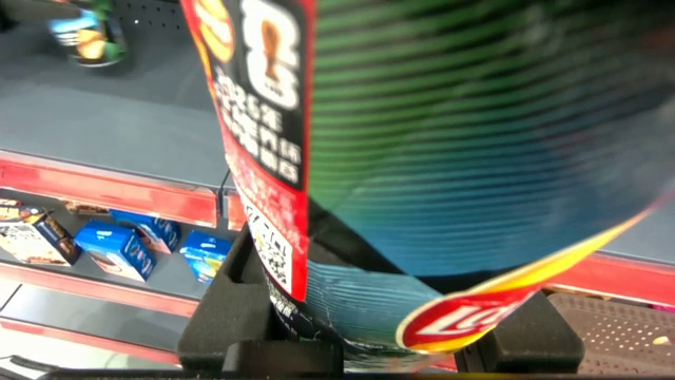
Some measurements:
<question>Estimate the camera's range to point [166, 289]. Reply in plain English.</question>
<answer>Depth: 26.9 inches.</answer>
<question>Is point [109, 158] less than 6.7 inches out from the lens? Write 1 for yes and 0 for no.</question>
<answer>0</answer>
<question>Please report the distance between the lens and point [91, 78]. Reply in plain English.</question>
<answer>19.2 inches or so.</answer>
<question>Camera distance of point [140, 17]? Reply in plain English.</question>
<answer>Roughly 22.0 inches from the viewpoint.</answer>
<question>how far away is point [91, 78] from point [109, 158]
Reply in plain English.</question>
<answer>It comes to 6.9 inches.</answer>
